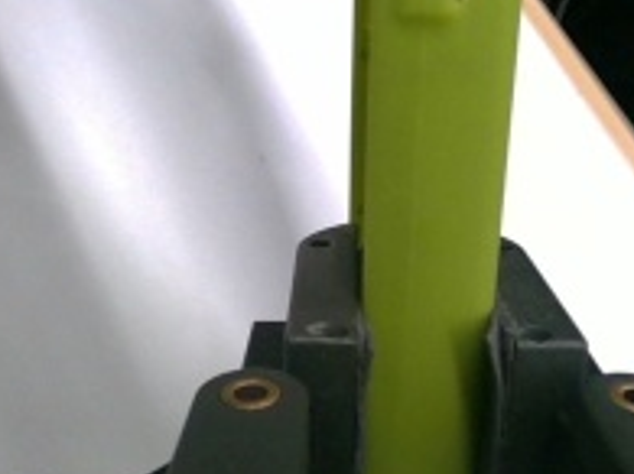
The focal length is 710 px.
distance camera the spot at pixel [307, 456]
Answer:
6.3 centimetres
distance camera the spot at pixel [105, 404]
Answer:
14.6 centimetres
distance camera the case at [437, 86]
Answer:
7.4 centimetres
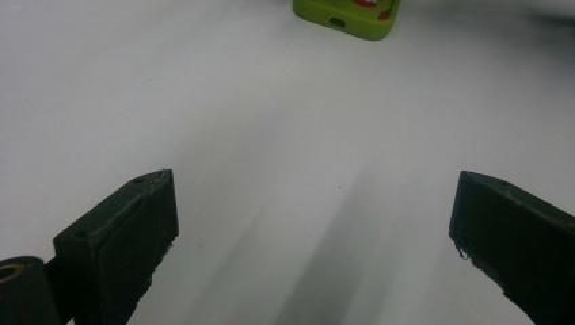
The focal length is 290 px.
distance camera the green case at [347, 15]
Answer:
20.5 centimetres
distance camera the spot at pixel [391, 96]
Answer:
18.6 centimetres
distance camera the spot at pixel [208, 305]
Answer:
11.7 centimetres
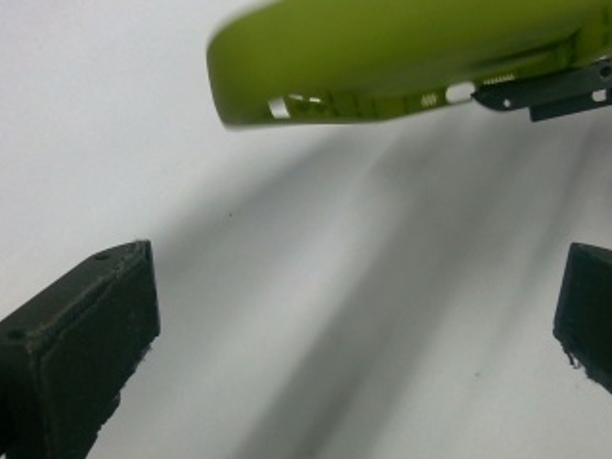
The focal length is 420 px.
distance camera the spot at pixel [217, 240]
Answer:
18.8 centimetres
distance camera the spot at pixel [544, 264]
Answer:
19.1 centimetres
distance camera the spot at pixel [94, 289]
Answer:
7.1 centimetres
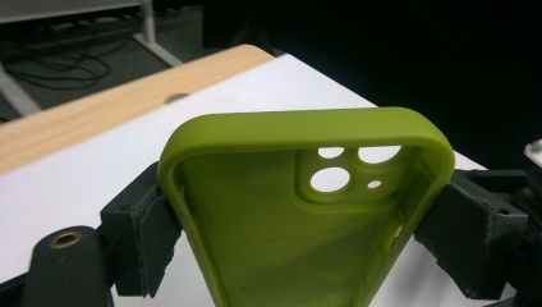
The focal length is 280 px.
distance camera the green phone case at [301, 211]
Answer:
8.9 centimetres
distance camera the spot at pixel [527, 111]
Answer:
69.3 centimetres
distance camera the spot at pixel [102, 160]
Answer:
29.9 centimetres
